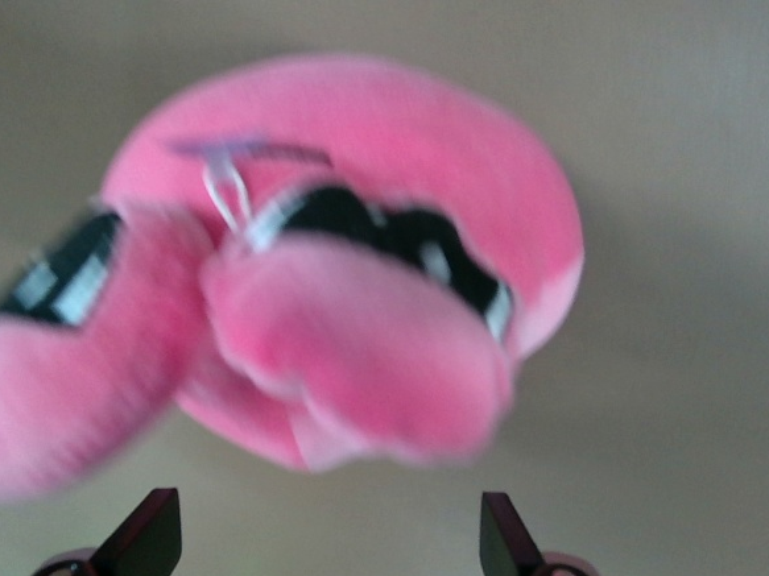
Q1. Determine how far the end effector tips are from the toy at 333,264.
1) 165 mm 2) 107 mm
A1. 2

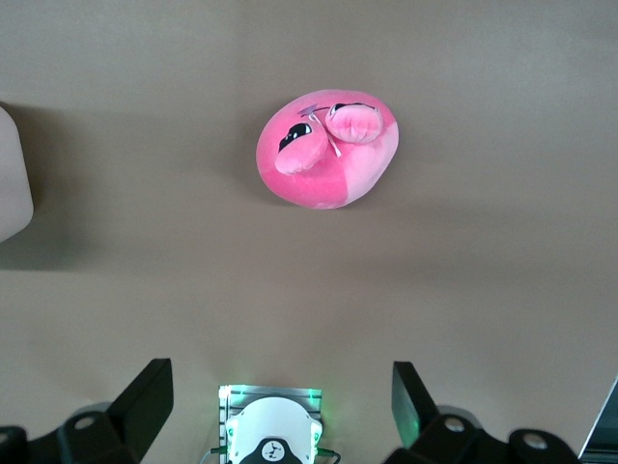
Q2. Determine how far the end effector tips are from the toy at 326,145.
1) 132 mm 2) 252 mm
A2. 2

